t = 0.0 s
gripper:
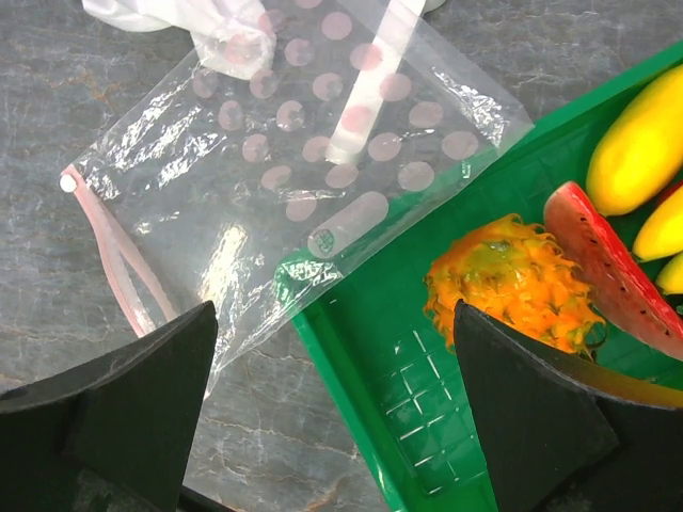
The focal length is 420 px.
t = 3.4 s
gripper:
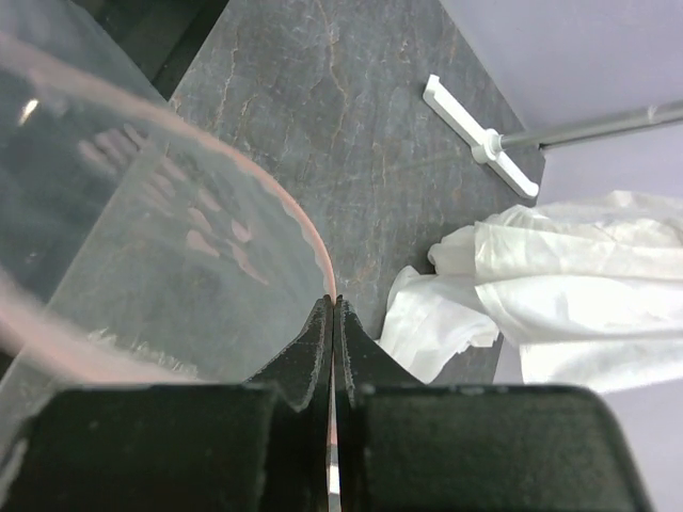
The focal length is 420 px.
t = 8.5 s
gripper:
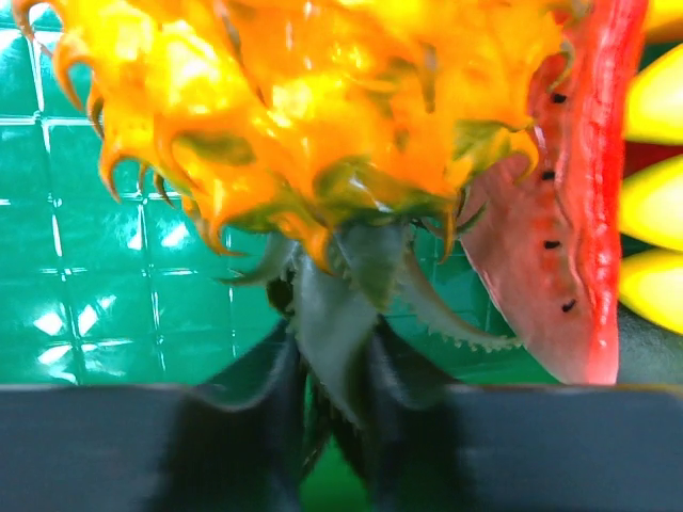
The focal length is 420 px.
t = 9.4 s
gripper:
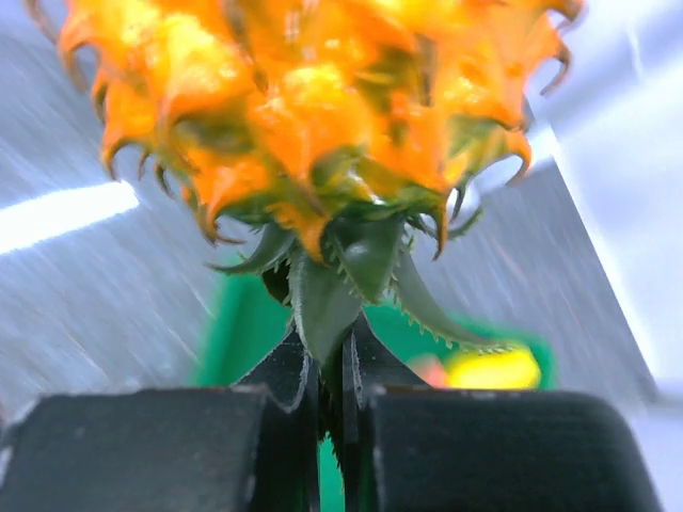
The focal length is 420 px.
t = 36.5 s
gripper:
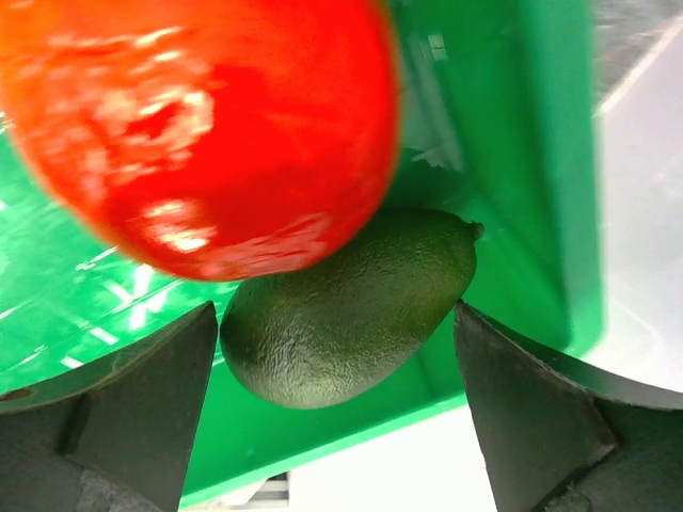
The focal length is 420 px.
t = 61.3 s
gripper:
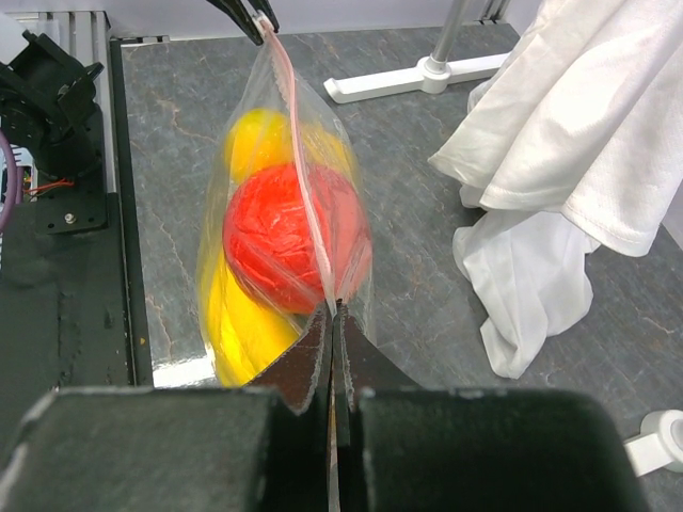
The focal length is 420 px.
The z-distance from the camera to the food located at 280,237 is 0.20 meters.
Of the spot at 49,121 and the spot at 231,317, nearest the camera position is the spot at 231,317.
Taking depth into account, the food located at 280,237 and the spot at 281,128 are 0.08 meters apart.
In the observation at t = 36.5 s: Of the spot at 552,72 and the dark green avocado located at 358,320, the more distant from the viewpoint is the dark green avocado located at 358,320.
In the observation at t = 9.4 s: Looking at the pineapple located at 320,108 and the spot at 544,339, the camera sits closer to the pineapple located at 320,108.
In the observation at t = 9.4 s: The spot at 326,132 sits 0.07 meters from the camera.
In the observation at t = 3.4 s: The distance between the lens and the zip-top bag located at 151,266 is 0.38 meters.
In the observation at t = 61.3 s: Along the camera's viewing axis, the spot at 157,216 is 0.49 meters out.
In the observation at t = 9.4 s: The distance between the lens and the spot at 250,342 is 0.41 meters.
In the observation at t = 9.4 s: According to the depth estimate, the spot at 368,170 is 0.08 meters from the camera.
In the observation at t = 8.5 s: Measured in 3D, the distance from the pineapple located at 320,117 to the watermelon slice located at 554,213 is 0.08 meters.
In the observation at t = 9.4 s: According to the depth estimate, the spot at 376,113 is 0.07 meters from the camera.
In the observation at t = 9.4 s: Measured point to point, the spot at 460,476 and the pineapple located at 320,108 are 0.06 meters apart.
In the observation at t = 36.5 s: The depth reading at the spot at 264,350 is 0.13 meters.
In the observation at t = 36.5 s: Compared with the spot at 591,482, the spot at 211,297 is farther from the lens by 0.11 meters.
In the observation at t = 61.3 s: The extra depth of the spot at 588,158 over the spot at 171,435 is 0.22 meters.
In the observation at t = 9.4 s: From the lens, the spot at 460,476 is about 0.03 meters away.
